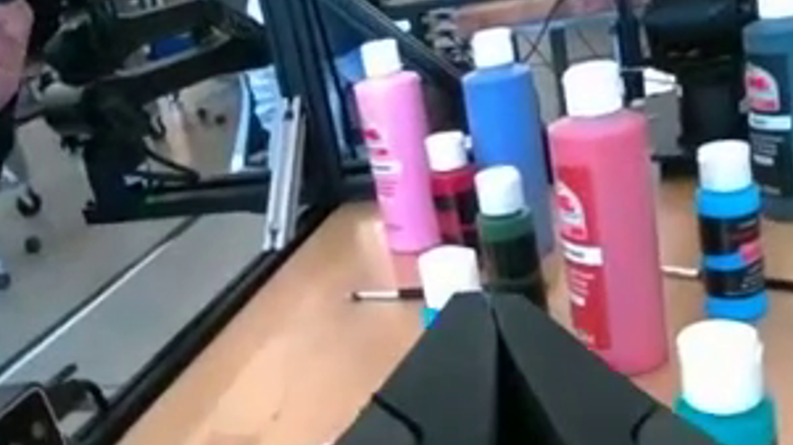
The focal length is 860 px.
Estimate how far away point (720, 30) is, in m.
0.665
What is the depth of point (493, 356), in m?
0.085
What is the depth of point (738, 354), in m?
0.279
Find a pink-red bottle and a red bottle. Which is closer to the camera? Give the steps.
Pink-red bottle: pixel (596, 140), depth ≈ 41.2 cm
Red bottle: pixel (446, 143), depth ≈ 59.3 cm
Comparison: 41.2 < 59.3
Answer: pink-red bottle
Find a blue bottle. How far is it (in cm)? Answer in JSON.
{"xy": [504, 111], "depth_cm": 58.2}
